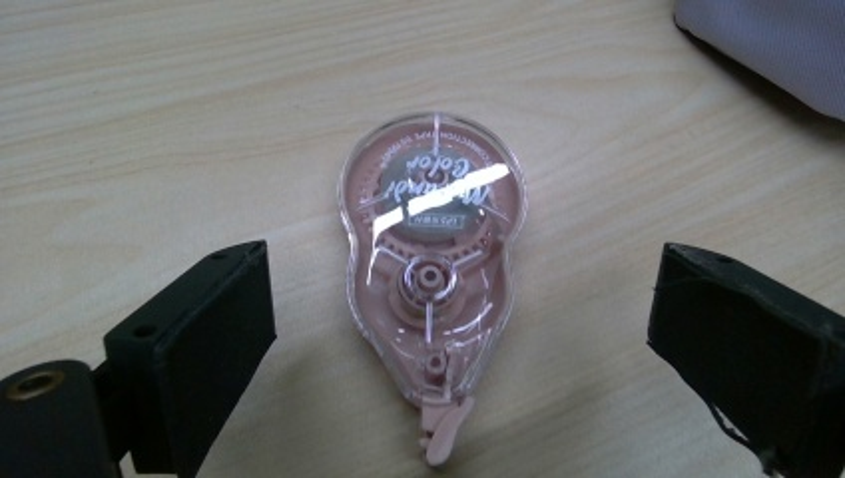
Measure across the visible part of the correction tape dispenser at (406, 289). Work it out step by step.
Real size ~ 4.2 cm
Edge pixels: (347, 289), (511, 289)
Apparent size = 511 - 347 = 164 px
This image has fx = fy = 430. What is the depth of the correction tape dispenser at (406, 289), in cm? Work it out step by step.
Depth = focal length * real size / apparent size = 430 * 4.2 / 164 = 11.0 cm
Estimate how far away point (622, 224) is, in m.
0.131
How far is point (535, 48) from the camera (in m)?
0.168
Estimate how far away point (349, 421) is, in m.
0.102
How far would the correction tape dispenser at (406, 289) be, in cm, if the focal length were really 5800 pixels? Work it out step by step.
Depth = focal length * real size / apparent size = 5800 * 4.2 / 164 = 148.5 cm
